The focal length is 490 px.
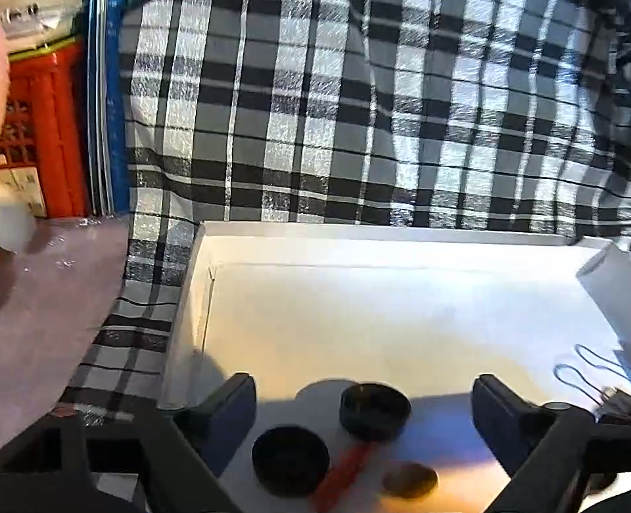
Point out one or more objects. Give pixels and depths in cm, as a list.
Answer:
- red stick (346, 478): 20.0 cm
- small brown nut (410, 479): 19.8 cm
- black-and-white checked cloth (371, 47): 29.2 cm
- shallow white box (213, 271): 30.1 cm
- red crate (42, 113): 30.3 cm

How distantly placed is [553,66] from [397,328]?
22.1cm

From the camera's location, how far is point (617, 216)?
1.139ft

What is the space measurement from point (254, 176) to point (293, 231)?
0.042 metres

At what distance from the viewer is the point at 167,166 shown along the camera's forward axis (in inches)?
11.52

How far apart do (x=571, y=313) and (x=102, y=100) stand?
0.371 m

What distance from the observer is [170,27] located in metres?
0.269

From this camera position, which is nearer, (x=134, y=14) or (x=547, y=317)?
(x=134, y=14)

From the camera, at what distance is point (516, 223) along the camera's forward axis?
340 mm

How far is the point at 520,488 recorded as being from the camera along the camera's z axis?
0.212ft

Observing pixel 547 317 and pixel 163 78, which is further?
pixel 547 317

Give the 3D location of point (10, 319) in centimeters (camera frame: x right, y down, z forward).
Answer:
(-19.7, 3.9, 27.0)

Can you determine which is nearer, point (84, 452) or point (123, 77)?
point (84, 452)

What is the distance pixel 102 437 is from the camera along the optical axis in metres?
0.084

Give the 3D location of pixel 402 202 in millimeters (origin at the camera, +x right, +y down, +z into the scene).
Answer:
(57, -36, 321)

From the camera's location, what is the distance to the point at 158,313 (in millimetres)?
286

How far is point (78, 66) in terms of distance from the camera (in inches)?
12.13

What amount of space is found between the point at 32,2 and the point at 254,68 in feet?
0.525
